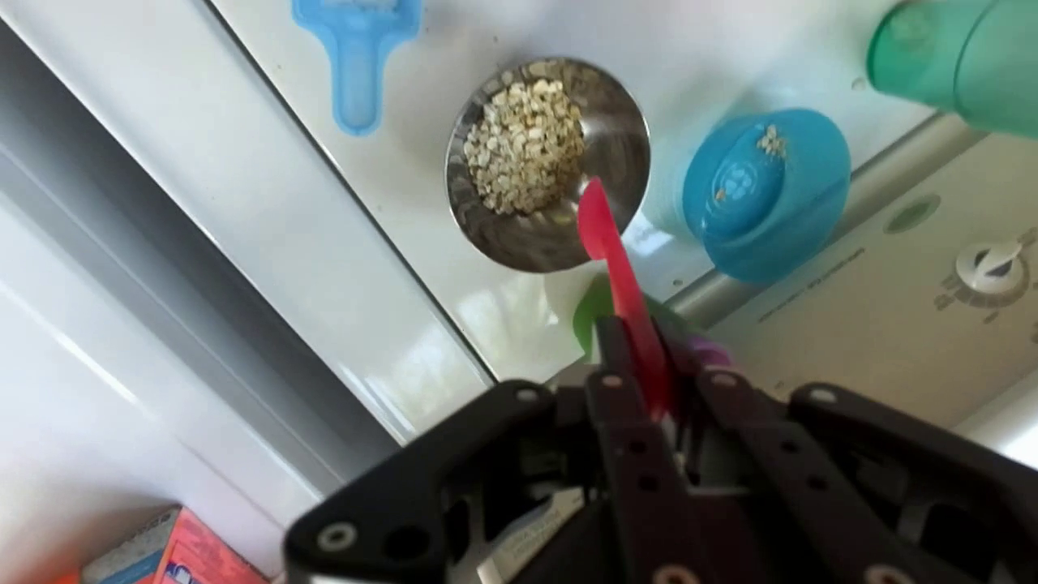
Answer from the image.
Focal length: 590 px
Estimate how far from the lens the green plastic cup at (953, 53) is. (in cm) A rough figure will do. 37 centimetres
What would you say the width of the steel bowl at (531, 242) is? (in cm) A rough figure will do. 12 centimetres
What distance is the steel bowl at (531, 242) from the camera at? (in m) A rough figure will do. 0.37 metres
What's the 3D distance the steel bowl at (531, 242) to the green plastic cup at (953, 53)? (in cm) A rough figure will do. 28 centimetres
